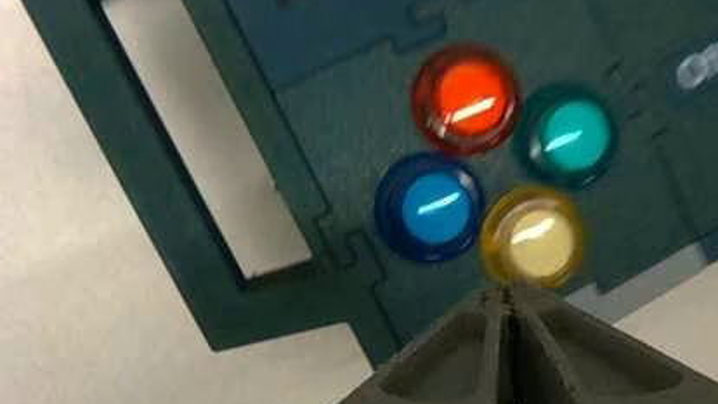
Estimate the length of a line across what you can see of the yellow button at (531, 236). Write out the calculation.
Real size ≈ 3.1 cm
Opposite edges: (481, 236), (581, 236)
Size in the image = 581 - 481 = 100 px
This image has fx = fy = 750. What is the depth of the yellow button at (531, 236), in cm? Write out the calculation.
Distance = focal length × real size / size in the image = 750 × 3.1 / 100 = 23.2 cm
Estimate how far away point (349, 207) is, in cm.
21.7
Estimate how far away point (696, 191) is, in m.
0.243
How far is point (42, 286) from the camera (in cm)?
27.8
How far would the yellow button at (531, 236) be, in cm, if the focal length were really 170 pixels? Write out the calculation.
Distance = focal length × real size / size in the image = 170 × 3.1 / 100 = 5.3 cm
